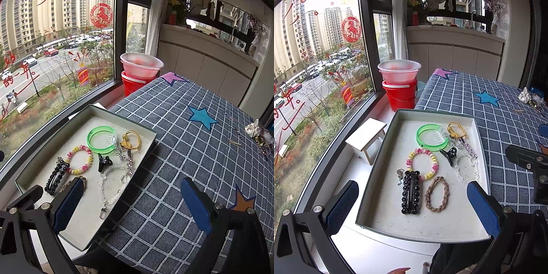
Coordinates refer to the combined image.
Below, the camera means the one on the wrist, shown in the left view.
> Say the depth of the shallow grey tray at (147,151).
269 millimetres.
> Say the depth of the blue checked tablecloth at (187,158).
297 millimetres.
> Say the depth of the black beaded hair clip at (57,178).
214 millimetres.
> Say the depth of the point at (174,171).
271 millimetres.
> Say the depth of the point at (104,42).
890 millimetres.
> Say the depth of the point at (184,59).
1194 millimetres.
